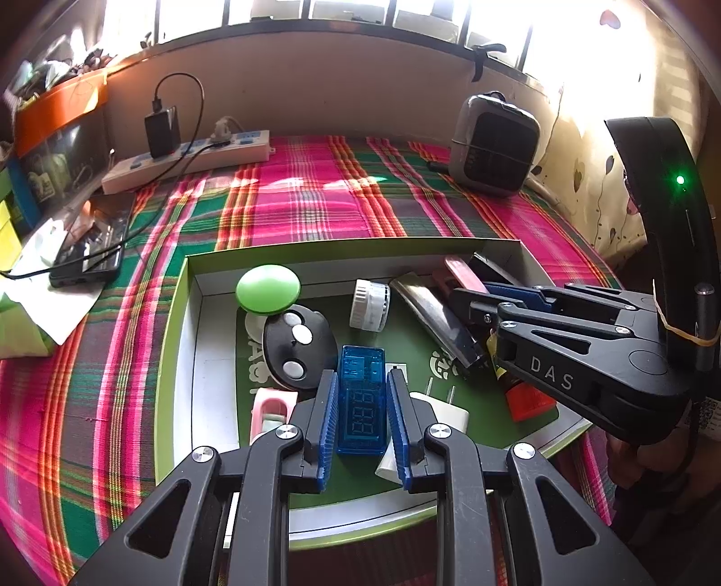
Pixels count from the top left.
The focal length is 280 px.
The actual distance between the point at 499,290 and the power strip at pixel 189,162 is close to 0.343 meters.
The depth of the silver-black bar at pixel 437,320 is 0.163 meters.
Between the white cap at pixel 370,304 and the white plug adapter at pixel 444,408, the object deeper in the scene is the white cap.
